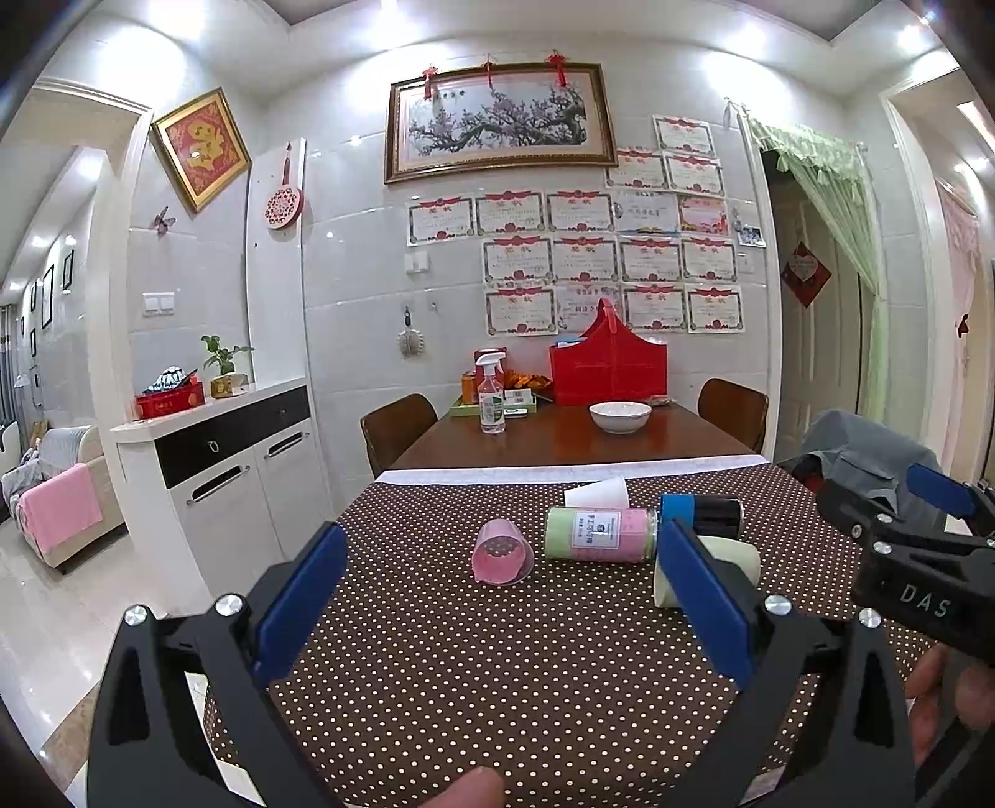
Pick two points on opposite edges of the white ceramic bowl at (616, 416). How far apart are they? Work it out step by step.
Real size ≈ 14.7 cm
Edges: (592, 417), (648, 417)
Size in the image = 648 - 592 = 56 px
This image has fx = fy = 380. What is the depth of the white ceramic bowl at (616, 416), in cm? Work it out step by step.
Depth = focal length * real size / size in the image = 380 * 14.7 / 56 = 99.8 cm
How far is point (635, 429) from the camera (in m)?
0.947
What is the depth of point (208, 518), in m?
0.921
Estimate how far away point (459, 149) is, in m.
1.310
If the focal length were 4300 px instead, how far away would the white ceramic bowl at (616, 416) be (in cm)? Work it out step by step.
Depth = focal length * real size / size in the image = 4300 * 14.7 / 56 = 1128.8 cm
